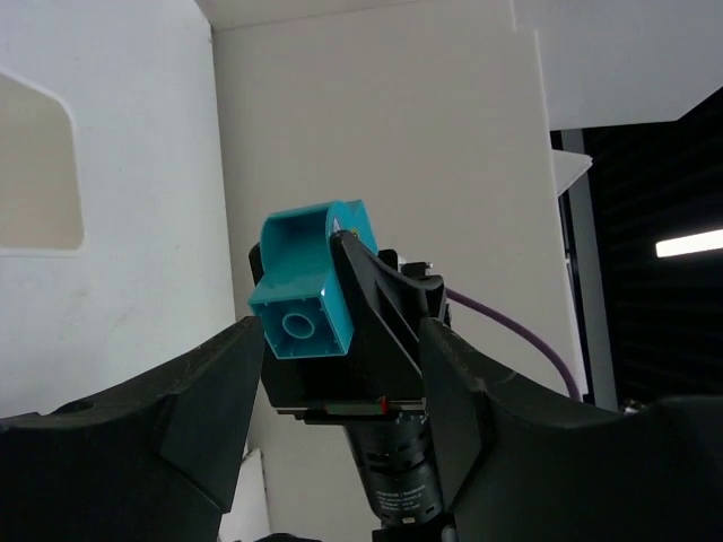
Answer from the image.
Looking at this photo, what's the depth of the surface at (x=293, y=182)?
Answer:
Approx. 29.3 in
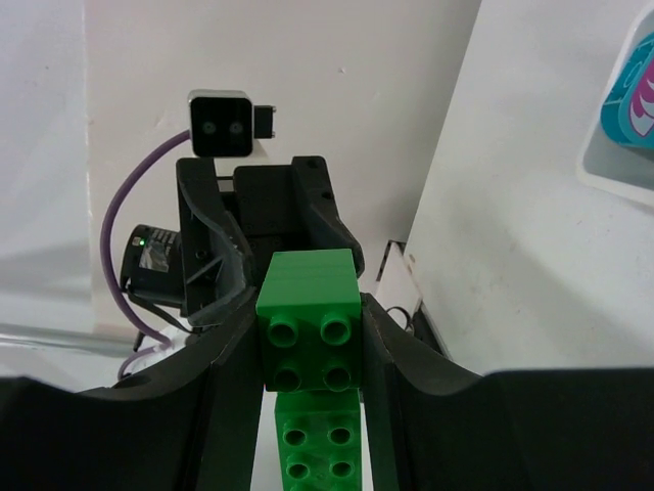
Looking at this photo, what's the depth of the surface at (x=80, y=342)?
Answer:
Approx. 30.5 in
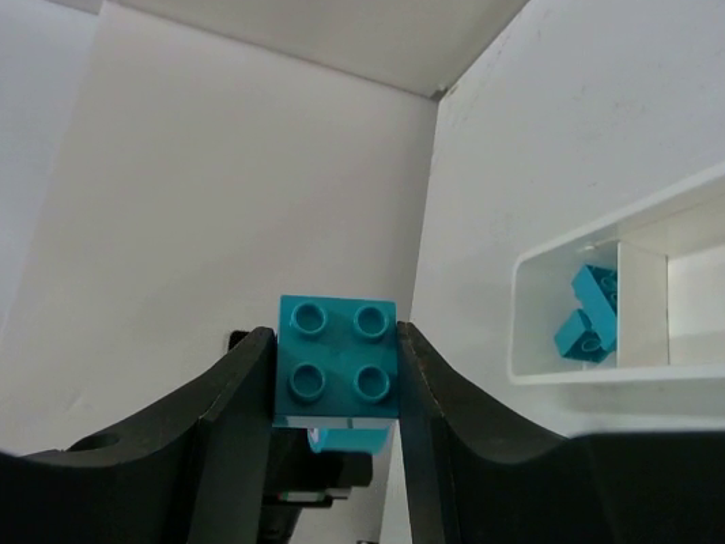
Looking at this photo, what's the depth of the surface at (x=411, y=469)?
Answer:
Approx. 4.2 in
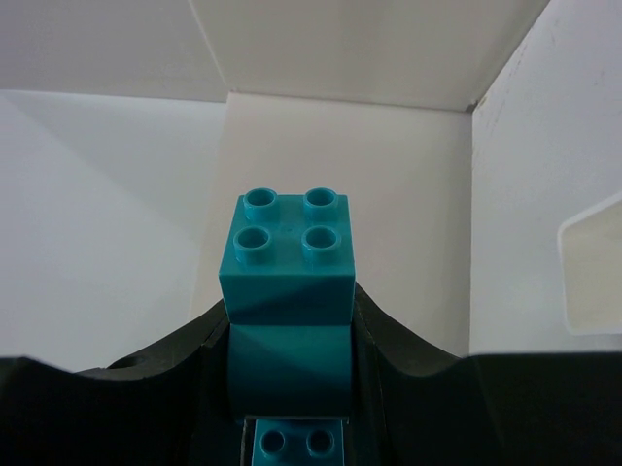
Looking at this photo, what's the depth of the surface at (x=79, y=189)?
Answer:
Approx. 36.0 in
